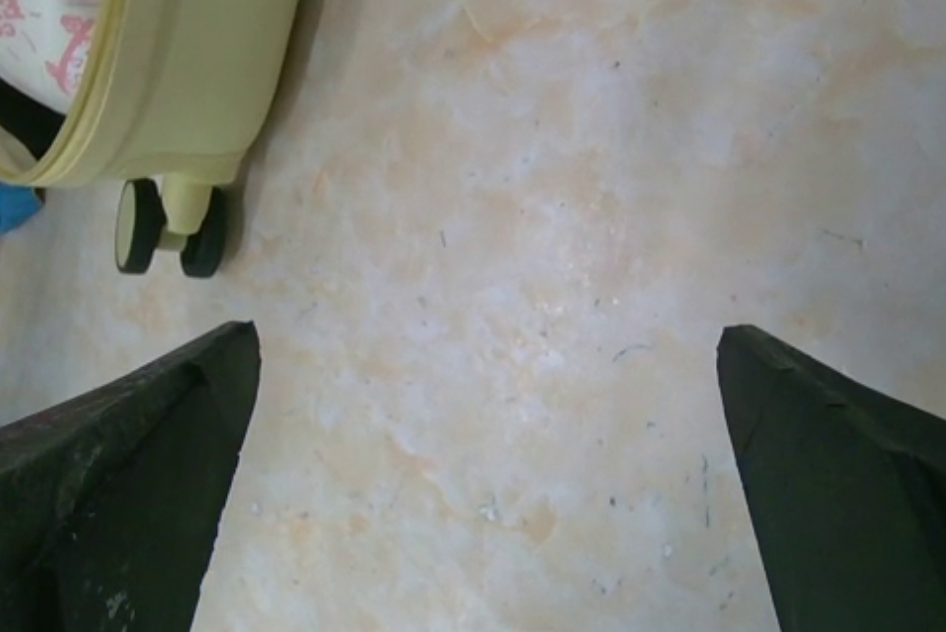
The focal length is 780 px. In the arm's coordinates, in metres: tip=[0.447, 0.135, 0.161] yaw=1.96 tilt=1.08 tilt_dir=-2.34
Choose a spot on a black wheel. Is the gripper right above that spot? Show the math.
Black wheel: at (139, 220)
Going straight down, the gripper lands at: (749, 310)
Error right in the image ≈ -0.303 m
Error up in the image ≈ 0.040 m
Image right, in the arm's axes = (cos(yaw), sin(yaw)) = (cos(1.96), sin(1.96)) = (-0.379, 0.925)
Image up, in the arm's axes = (-sin(yaw), cos(yaw)) = (-0.925, -0.379)
Move = error right · image right + error up · image up = -0.303 · (-0.379, 0.925) + 0.040 · (-0.925, -0.379) = (0.078, -0.295) m
Target = tip + move = (0.447, 0.135) + (0.078, -0.295) = (0.525, -0.160) m
Length of the move = √(0.078² + (-0.295)²) = 0.305 m
Lined up (within 0.02 m)? 0.305 ≥ 0.02, so no
